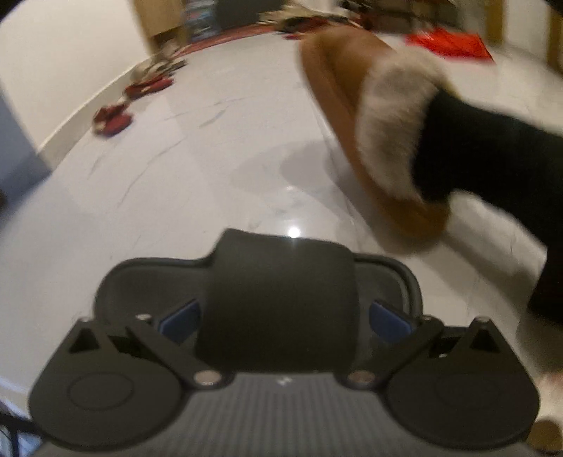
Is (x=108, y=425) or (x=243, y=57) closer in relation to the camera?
(x=108, y=425)

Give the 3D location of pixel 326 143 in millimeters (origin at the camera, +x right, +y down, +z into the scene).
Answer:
(52, -118, 310)

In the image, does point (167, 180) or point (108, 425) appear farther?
point (167, 180)

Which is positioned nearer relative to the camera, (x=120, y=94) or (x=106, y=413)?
(x=106, y=413)

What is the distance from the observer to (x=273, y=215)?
255 mm

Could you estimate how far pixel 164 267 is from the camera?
203 mm

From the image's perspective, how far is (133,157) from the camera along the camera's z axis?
0.422 meters

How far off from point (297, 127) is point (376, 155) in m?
0.214

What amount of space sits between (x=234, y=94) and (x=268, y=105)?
5.32 inches

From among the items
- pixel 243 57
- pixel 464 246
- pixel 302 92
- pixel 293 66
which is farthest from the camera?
pixel 243 57

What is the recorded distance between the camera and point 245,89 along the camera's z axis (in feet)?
1.627

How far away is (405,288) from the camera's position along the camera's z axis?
16.6 centimetres

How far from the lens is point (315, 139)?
32.1cm

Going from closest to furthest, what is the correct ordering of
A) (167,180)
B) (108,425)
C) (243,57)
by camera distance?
(108,425) < (167,180) < (243,57)

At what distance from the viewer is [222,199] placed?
0.285m

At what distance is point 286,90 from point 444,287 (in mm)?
434

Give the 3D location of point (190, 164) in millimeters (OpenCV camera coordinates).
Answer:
(-136, -106, 349)

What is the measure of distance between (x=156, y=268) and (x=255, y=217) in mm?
108

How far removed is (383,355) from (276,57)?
805 millimetres

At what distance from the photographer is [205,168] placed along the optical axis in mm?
332

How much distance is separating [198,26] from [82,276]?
74.94 inches

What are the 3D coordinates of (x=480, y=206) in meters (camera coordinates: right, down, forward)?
(0.198, -0.031, 0.208)

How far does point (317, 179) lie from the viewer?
0.896 feet
